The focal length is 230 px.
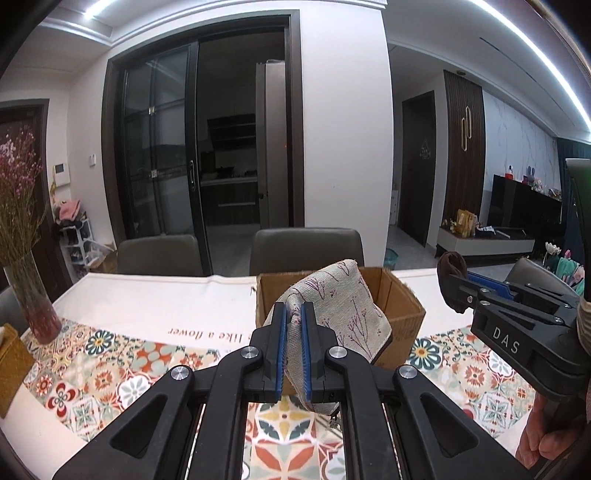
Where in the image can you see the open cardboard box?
(402,317)

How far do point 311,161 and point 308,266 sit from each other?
2.762 ft

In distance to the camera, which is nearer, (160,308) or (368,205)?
(160,308)

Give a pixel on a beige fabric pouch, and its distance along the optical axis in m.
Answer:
[332,310], 0.139 m

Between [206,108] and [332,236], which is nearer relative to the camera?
[332,236]

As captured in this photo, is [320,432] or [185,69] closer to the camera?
[320,432]

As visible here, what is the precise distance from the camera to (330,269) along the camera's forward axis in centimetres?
14.8

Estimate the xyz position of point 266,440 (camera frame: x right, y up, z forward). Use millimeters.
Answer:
(-38, -270, 240)

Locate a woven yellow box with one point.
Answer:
[11, 362]

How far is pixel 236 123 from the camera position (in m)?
3.008

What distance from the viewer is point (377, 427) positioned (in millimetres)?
43

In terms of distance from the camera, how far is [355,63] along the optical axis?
3.421ft

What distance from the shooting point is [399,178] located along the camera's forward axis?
331.9 cm

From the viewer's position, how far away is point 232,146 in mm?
3268

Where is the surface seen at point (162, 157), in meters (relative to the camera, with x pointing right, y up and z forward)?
(-0.961, 0.688, 1.371)

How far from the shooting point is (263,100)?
1365 millimetres

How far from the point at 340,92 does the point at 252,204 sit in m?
2.391

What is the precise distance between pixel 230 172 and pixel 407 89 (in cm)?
315.0

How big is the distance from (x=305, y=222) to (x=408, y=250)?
1.808 meters

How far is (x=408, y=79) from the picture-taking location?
225.0 cm
